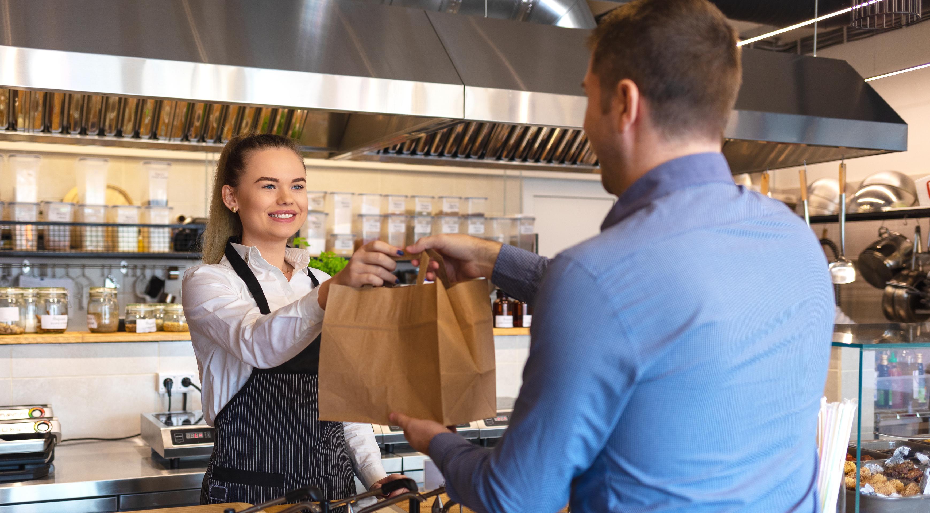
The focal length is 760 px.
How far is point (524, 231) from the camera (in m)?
4.59
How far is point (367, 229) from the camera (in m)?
4.43
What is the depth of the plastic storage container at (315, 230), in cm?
430.1
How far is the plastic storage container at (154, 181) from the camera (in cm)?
416.0
